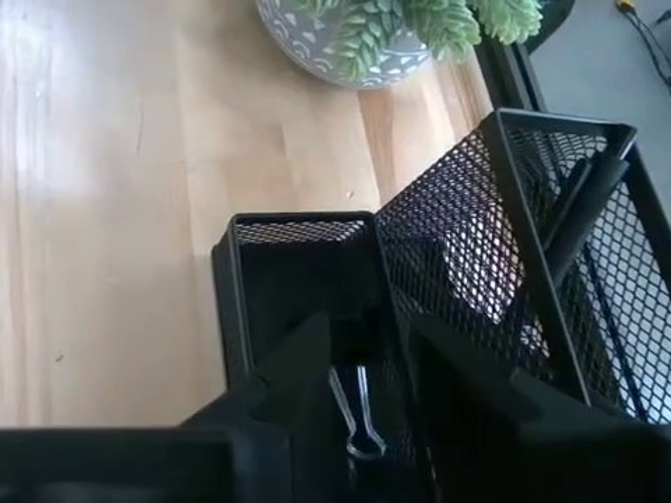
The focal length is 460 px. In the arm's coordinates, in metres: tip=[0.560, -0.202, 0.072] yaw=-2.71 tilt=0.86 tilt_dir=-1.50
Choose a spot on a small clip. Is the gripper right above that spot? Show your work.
Small clip: pixel (358, 405)
Spot straight below the gripper: (291, 373)
Error right in the image ≈ 0.019 m
Error up in the image ≈ -0.011 m
Image right, in the arm's axes = (cos(yaw), sin(yaw)) = (cos(-2.71), sin(-2.71)) = (-0.908, -0.418)
Image up, in the arm's axes = (-sin(yaw), cos(yaw)) = (0.418, -0.908)
Move = error right × image right + error up × image up = 0.019 × (-0.908, -0.418) + (-0.011) × (0.418, -0.908) = (-0.022, 0.002) m
Target = tip + move = (0.560, -0.202) + (-0.022, 0.002) = (0.538, -0.200) m
Length of the move = √((-0.022)² + 0.002²) = 0.022 m
Lined up (within 0.02 m)? 0.022 ≥ 0.02, so no
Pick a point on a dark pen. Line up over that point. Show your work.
Dark pen: pixel (576, 210)
Spot straight below the gripper: (291, 373)
Error right in the image ≈ 0.055 m
Error up in the image ≈ 0.036 m
Image right, in the arm's axes = (cos(yaw), sin(yaw)) = (cos(-2.71), sin(-2.71)) = (-0.908, -0.418)
Image up, in the arm's axes = (-sin(yaw), cos(yaw)) = (0.418, -0.908)
Move = error right × image right + error up × image up = 0.055 × (-0.908, -0.418) + 0.036 × (0.418, -0.908) = (-0.035, -0.056) m
Target = tip + move = (0.560, -0.202) + (-0.035, -0.056) = (0.525, -0.258) m
Length of the move = √((-0.035)² + (-0.056)²) = 0.066 m
Already lined up (within 0.02 m)? 0.066 ≥ 0.02, so no
